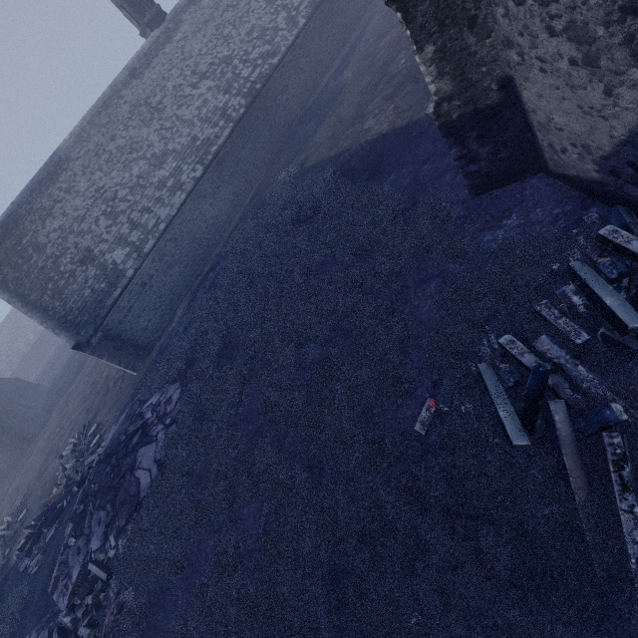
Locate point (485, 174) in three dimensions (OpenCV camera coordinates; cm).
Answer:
(344, -296, 656)

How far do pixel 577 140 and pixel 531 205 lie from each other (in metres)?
1.46

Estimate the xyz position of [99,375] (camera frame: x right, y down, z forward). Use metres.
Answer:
(-16.14, 4.14, 23.42)

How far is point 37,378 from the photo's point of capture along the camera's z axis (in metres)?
53.3

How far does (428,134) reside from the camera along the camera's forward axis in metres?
9.66

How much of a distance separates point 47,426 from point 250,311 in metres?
27.9

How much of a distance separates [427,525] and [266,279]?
8598 millimetres

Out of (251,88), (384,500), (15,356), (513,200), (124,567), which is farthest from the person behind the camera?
(15,356)

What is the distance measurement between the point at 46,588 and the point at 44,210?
18.1 metres

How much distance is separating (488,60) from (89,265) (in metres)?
19.2

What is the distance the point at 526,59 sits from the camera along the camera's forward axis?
4.45 meters

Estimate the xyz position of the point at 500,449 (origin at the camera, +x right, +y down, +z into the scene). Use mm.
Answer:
(2370, 1695, 4156)

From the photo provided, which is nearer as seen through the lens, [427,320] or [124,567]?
[427,320]

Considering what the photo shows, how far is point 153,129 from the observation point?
1908cm

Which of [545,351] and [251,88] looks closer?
[545,351]

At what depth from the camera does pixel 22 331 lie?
63094 mm

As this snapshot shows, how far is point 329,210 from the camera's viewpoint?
35.3 feet

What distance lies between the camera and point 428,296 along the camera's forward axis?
660cm

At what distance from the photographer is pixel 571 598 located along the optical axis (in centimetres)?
323

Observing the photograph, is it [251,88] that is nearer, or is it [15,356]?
[251,88]

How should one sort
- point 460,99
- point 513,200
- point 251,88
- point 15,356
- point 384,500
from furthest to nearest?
1. point 15,356
2. point 251,88
3. point 513,200
4. point 460,99
5. point 384,500

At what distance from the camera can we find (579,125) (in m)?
4.39

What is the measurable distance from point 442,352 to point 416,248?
2.71m
